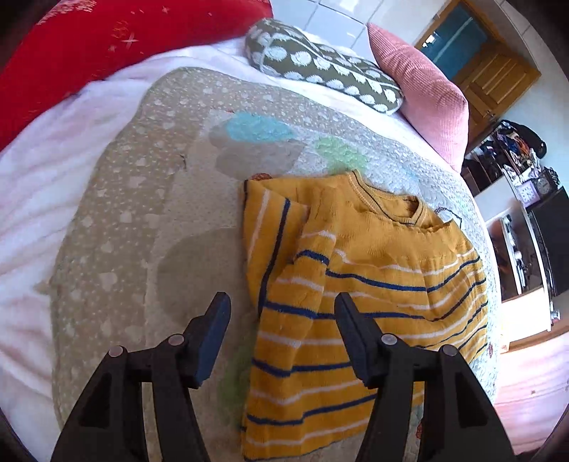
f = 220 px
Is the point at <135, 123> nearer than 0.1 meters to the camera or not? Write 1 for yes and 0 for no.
0

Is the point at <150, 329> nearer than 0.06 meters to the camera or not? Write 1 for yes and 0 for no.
0

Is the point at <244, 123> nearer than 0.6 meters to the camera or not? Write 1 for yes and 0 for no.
1

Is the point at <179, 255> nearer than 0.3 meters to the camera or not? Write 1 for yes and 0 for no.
1

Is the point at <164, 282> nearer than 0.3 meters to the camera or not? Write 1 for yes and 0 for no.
1

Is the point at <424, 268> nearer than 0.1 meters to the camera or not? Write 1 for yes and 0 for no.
0

